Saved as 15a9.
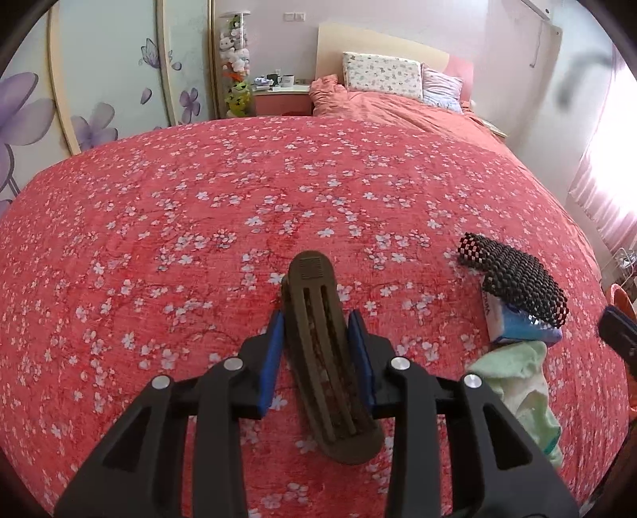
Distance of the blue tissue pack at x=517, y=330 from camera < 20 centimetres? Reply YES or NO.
YES

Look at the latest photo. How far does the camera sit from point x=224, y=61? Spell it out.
one hundred thirty-two centimetres

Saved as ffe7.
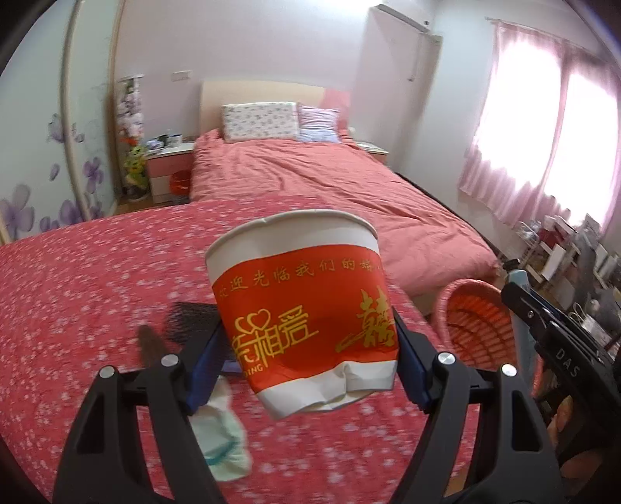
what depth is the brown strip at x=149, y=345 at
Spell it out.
nineteen centimetres

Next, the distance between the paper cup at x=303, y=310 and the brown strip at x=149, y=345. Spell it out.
twenty-one centimetres

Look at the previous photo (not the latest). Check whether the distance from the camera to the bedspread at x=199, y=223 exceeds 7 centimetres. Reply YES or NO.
YES

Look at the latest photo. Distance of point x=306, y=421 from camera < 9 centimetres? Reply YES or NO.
NO

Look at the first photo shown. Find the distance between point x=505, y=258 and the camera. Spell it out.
thirteen centimetres

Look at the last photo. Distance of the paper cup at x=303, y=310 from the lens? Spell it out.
nine centimetres

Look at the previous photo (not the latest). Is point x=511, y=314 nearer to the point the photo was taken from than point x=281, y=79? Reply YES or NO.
YES

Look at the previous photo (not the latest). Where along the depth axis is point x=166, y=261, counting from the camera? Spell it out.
fifteen centimetres

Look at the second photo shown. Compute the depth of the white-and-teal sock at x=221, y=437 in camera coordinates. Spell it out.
fifteen centimetres

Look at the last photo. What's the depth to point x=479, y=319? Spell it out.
forty-two centimetres

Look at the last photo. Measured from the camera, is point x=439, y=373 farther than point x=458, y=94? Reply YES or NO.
NO

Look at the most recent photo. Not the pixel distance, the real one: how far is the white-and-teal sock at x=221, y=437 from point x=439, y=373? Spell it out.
nineteen centimetres

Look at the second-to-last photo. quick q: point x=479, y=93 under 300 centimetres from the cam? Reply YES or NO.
YES

